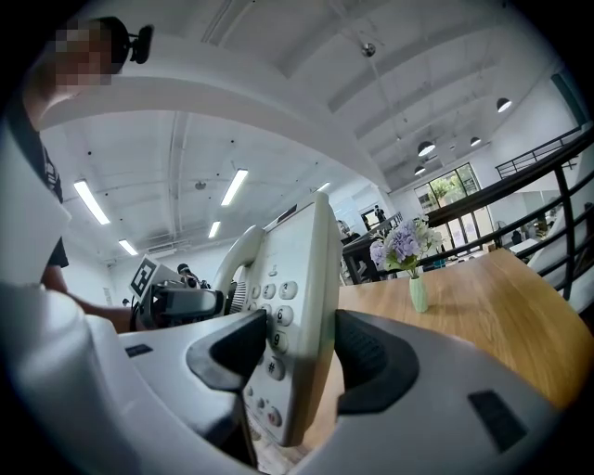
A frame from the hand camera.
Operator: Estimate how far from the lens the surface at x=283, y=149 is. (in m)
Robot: The depth is 3.112 meters.
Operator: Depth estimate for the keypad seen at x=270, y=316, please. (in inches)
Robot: 3.2 inches, roughly.
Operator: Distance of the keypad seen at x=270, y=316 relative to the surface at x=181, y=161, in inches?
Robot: Straight line: 135.4 inches.
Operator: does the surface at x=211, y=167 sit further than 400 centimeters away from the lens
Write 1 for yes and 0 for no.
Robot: 0
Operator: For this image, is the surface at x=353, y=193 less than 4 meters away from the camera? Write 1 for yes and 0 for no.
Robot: 0
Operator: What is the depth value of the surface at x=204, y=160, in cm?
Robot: 243.5 centimeters.
